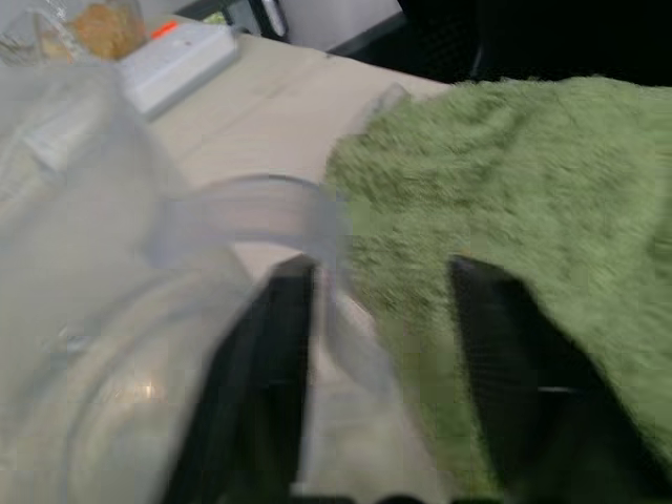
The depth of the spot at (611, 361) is 0.103 m.
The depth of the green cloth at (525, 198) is 0.133 m.
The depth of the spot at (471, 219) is 0.134 m.
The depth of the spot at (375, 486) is 0.114 m.
